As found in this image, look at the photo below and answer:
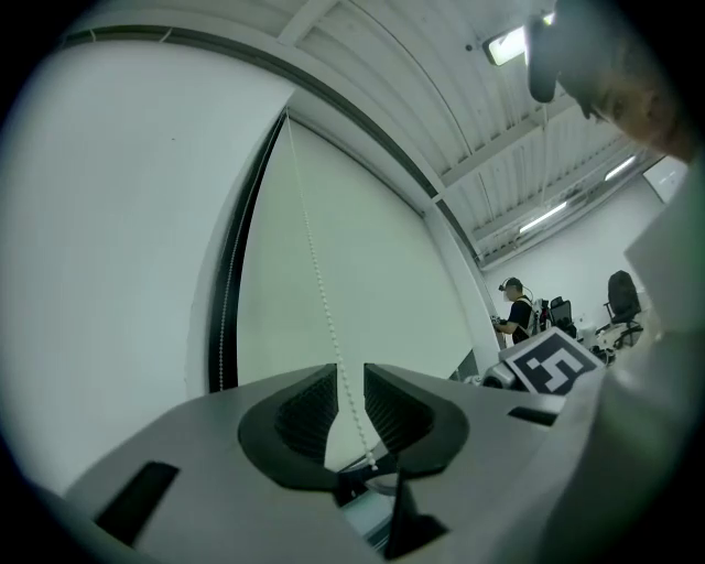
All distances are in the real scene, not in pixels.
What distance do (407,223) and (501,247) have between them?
3.457m

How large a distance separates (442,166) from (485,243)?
211.3 cm

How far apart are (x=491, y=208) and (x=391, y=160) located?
2.014m

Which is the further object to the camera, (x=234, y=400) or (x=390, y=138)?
(x=390, y=138)

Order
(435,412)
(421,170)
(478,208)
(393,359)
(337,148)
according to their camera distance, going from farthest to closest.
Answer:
(478,208), (421,170), (337,148), (393,359), (435,412)

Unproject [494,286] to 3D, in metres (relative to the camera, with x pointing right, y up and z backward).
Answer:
(2.997, -0.112, -2.867)

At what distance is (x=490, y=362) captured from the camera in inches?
36.63

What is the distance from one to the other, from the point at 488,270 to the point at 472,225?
5.019 ft

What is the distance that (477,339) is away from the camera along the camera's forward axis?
40.51 inches

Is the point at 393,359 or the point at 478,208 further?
the point at 478,208

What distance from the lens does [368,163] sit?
94.7 cm

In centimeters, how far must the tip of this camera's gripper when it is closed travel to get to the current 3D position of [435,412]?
6.6

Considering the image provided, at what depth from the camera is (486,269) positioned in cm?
295.1

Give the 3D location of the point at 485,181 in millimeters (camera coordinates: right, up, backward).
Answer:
(1588, 1201, -1476)

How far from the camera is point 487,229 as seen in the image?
7.126 feet

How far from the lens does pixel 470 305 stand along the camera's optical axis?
1.111 metres

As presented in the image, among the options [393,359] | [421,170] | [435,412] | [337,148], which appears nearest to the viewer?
[435,412]

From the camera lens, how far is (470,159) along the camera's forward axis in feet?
3.906

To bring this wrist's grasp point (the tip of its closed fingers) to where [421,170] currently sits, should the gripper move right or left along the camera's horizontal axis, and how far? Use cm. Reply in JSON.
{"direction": "right", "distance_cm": 56.3}

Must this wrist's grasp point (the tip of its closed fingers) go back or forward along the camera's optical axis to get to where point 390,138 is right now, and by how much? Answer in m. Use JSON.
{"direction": "forward", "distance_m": 0.822}

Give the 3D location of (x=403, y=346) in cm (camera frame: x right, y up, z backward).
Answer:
(14.6, -18.3, -43.8)

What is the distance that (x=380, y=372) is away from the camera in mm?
92

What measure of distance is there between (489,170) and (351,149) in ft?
5.579

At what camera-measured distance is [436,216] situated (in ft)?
4.624

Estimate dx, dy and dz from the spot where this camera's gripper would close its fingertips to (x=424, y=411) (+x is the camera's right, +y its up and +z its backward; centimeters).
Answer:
(2.1, 0.1, 5.6)

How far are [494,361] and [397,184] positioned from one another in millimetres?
1528
